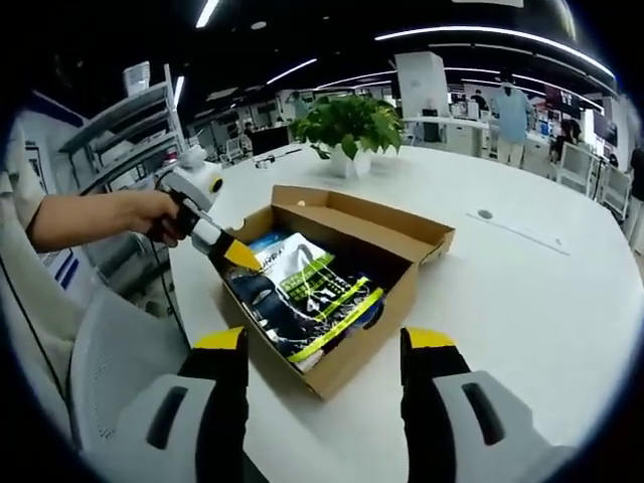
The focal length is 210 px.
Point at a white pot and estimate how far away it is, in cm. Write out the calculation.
Pixel: (345, 168)
Edge pixels: (330, 159), (370, 167)
Size in pixels = sqrt((370 - 330)^2 + (167 - 159)^2) = 41 px
Physical size ≈ 14.0 cm
Depth = focal length * physical size / size in pixels = 210 * 14.0 / 41 = 71.7 cm
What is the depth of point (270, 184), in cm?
81.5
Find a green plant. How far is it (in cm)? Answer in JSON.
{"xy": [345, 121], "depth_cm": 55.0}
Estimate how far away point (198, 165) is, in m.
0.244
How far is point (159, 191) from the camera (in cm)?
23.1
